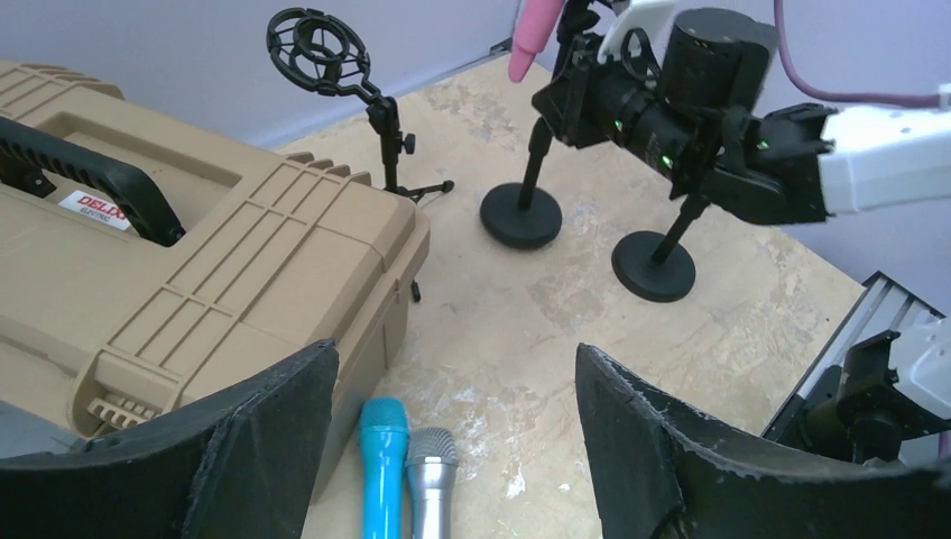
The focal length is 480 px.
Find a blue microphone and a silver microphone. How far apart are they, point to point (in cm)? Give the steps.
Blue microphone: at (385, 426), depth ≈ 43.4 cm
Silver microphone: at (431, 454), depth ≈ 42.6 cm
Gap across the image ≈ 4.8 cm
Depth gap = 43.4 − 42.6 = 0.8 cm
Straight-line distance = √(gap across the image² + depth gap²) = √(4.8² + 0.8²) = 4.9 cm
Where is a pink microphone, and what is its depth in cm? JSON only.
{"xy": [539, 33], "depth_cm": 42.2}
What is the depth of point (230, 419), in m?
0.085
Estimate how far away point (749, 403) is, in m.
0.541
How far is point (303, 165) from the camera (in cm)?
37.7
